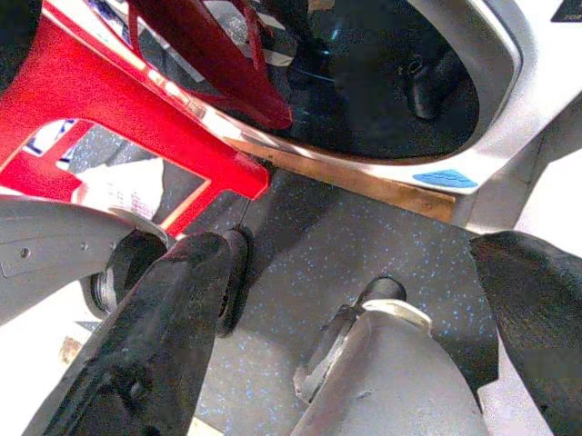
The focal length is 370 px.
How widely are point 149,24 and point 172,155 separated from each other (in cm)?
15.2

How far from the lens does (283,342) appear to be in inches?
24.34

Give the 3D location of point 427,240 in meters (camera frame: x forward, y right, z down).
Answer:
(0.587, 0.222, 0.040)

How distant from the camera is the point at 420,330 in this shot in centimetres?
22.6

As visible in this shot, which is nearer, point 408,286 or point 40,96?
point 40,96

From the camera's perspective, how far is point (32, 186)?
27.59 inches

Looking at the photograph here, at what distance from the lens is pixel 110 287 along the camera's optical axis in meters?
0.305

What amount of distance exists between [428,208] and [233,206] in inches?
13.88

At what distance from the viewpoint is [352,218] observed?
2.039 feet

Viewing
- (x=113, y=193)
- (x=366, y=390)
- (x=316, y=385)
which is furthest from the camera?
(x=113, y=193)

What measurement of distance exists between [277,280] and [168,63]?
38.1cm

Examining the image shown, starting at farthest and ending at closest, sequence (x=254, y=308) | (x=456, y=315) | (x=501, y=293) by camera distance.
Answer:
1. (x=254, y=308)
2. (x=456, y=315)
3. (x=501, y=293)

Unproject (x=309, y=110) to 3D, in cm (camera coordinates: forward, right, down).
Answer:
(57.0, 3.1, -16.3)

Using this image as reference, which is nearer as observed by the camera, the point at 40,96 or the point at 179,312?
the point at 179,312

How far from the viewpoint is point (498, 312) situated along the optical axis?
0.298 ft

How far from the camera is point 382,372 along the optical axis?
14.9 cm

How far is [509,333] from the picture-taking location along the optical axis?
0.086 meters

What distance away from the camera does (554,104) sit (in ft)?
0.987

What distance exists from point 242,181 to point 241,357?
11.96 inches

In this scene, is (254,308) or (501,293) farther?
(254,308)

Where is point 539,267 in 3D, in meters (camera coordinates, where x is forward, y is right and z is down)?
(0.075, 0.051, 0.011)

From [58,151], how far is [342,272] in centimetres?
60.1

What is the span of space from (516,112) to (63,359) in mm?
908
